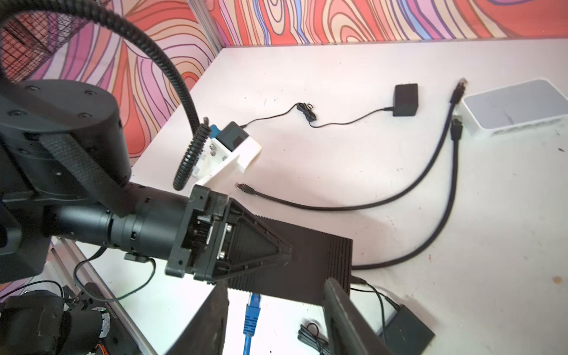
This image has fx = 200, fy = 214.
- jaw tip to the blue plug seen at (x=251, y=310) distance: 0.11 m
